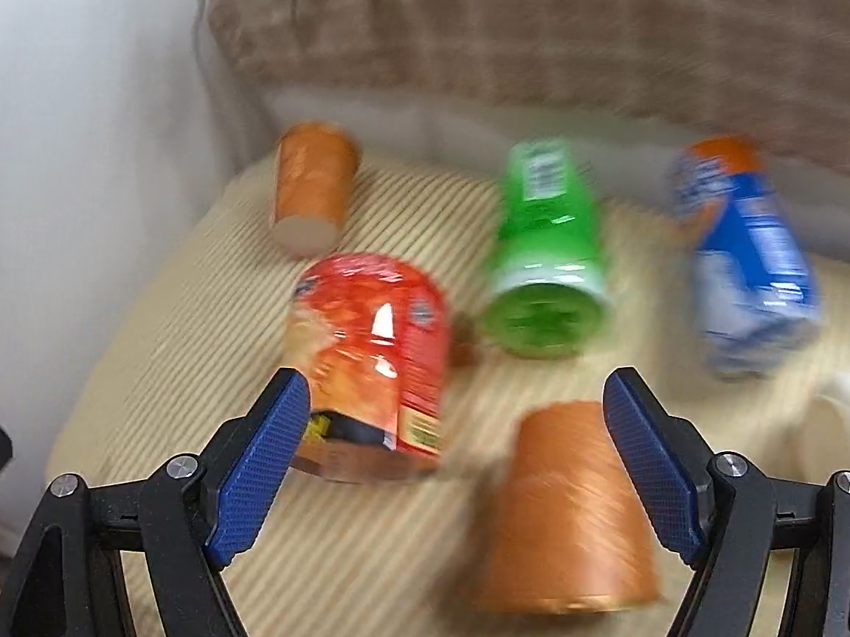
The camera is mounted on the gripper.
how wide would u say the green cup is 5.6cm.
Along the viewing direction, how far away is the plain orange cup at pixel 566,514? 13.2cm.
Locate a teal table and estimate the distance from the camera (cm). I'd need a view that shows the teal table, and this one doesn't.
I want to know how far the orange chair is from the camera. I can't spot any orange chair.
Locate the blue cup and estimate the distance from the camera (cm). 747,264, 17.2cm
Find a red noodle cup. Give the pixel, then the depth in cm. 370,360, 18.0cm
